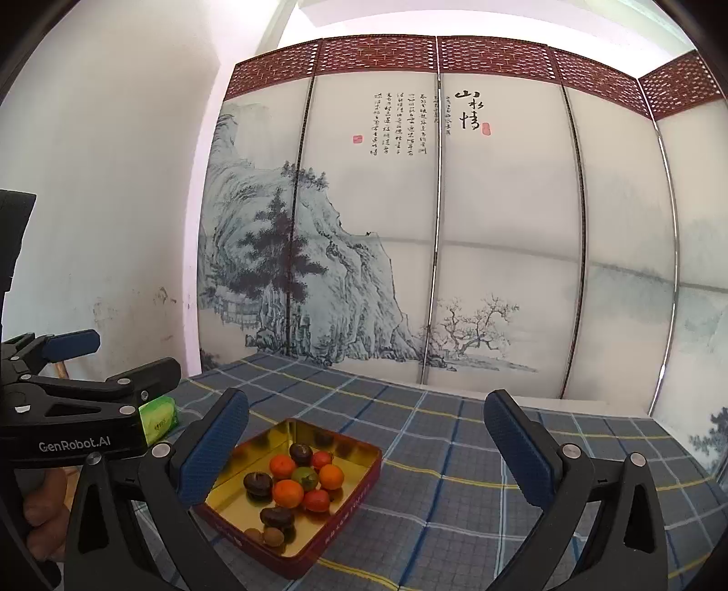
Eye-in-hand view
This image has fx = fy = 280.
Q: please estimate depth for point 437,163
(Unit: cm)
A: Approximately 82 cm.
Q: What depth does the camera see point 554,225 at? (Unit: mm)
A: Approximately 707 mm.
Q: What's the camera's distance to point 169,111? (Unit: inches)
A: Approximately 30 in.
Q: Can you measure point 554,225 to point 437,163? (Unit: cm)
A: Approximately 43 cm.
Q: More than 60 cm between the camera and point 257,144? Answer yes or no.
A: Yes.
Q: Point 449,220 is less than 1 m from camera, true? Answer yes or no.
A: Yes.
